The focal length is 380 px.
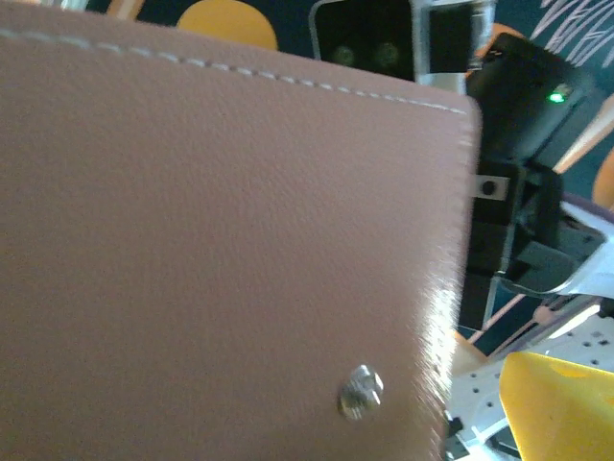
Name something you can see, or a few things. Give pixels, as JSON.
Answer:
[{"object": "metal snap", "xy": [361, 392]}, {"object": "cover", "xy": [221, 240]}]

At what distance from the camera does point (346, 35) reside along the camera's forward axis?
0.147 m

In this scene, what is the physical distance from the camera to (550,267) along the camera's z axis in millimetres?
236

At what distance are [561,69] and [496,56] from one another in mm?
32

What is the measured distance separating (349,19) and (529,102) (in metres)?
0.116

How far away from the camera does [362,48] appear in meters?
0.147

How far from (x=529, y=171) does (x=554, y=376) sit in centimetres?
18.4

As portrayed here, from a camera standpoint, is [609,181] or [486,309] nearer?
[486,309]

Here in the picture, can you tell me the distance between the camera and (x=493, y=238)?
15.2 cm

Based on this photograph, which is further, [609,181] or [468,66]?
[609,181]

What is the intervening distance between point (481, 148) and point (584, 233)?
10.6 cm

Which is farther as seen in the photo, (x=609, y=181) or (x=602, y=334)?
(x=609, y=181)

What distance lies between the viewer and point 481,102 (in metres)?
0.208

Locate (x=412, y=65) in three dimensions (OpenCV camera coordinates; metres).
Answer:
(0.041, -0.063, 0.143)

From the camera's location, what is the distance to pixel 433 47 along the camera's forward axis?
14.2cm

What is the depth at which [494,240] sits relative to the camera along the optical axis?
15.2 centimetres

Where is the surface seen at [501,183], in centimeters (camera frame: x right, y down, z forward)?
(7.9, -2.0, 15.2)

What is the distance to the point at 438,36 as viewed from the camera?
5.48 inches
